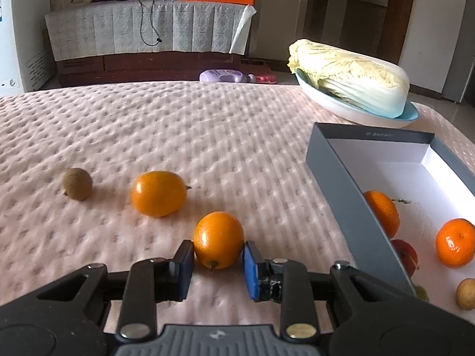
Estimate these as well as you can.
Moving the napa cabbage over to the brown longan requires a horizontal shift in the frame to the left.
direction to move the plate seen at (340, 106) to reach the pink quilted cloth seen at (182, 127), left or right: left
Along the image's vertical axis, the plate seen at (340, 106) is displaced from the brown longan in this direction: up.
